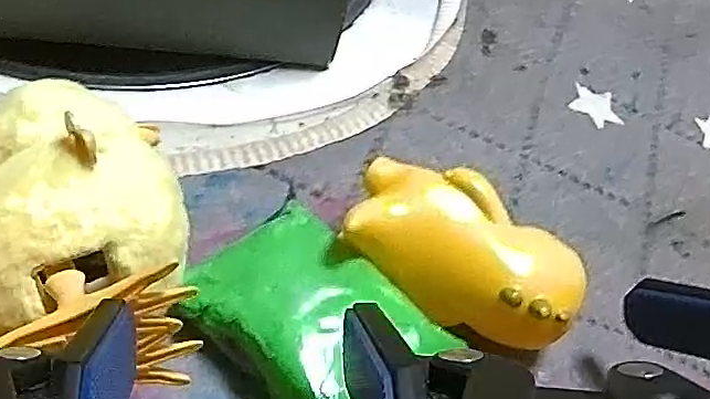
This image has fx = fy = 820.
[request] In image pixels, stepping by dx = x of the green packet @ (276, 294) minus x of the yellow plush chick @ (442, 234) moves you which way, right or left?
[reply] left
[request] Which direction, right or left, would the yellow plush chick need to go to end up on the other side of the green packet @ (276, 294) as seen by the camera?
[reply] left
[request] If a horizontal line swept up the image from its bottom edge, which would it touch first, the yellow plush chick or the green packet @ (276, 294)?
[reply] the green packet
